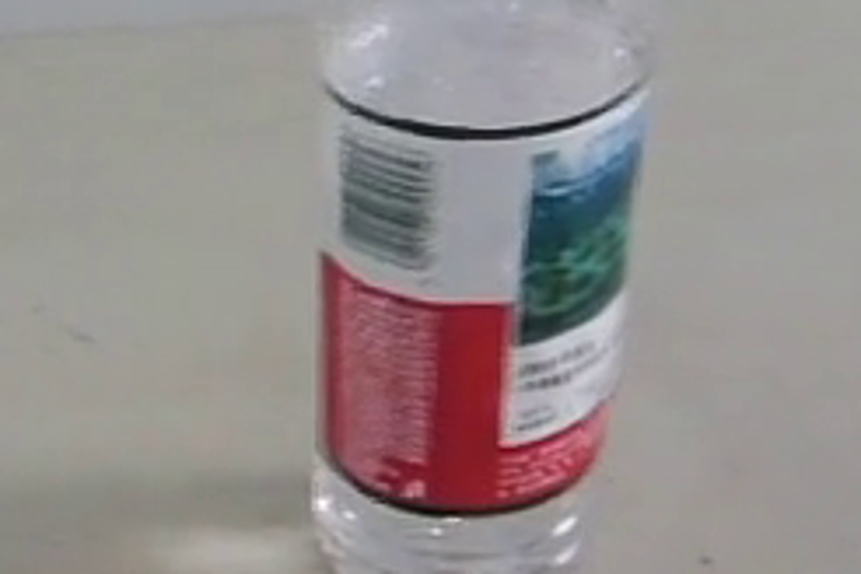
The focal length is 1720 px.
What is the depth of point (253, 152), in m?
0.58
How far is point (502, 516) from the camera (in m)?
0.36
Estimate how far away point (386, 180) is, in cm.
32.3
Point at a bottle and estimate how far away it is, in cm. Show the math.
Location: (491, 5)
Endpoints: (330, 140), (637, 153)
Apparent size = √((637 − 330)² + (153 − 140)²) = 307 px
Physical size ≈ 5.8 cm
Distance = focal length × physical size / apparent size = 1720 × 5.8 / 307 = 32.5 cm
